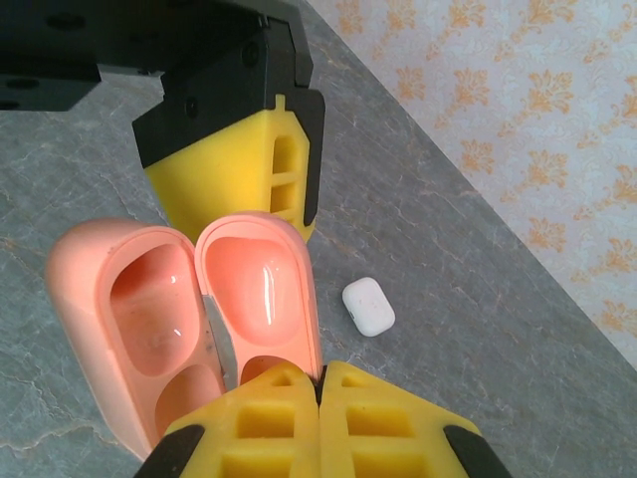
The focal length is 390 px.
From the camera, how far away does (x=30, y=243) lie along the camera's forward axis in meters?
0.34

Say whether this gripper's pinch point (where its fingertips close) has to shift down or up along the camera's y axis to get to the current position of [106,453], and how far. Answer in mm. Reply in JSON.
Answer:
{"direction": "down", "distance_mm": 131}

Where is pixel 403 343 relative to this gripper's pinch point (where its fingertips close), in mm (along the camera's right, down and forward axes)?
(88, 82, 329)

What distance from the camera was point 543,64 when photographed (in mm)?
438

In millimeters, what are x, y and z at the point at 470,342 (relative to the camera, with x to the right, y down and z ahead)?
(173, 124, 454)

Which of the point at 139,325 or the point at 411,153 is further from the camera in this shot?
the point at 411,153

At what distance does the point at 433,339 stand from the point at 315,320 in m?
0.39

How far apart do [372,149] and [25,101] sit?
0.46 m

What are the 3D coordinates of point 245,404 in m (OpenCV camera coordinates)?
(-0.014, 0.031, 0.071)

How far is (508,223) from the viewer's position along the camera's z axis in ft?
1.85

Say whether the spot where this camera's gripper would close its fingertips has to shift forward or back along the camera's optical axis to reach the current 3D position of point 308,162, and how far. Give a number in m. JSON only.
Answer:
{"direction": "forward", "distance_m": 0.025}

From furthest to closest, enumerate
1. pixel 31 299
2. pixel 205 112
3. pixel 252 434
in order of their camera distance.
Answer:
pixel 31 299, pixel 205 112, pixel 252 434

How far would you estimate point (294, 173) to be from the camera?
115mm

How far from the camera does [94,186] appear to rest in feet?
1.25

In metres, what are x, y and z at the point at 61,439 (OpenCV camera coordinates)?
(-0.196, 0.153, 0.289)

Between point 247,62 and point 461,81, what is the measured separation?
48.9 cm

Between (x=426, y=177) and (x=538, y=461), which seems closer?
(x=538, y=461)

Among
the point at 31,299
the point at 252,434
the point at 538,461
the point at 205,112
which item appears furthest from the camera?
the point at 538,461

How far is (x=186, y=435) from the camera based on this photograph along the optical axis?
6.1 centimetres

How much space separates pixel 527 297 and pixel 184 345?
1.744 feet

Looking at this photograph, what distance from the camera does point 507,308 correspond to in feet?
1.63

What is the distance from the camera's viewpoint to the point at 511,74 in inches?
18.40

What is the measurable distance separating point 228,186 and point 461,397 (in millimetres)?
402

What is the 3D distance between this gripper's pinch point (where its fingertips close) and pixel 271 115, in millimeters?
68

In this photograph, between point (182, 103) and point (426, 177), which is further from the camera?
point (426, 177)

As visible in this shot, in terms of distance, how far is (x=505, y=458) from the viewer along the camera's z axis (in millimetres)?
406

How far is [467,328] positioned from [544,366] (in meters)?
0.12
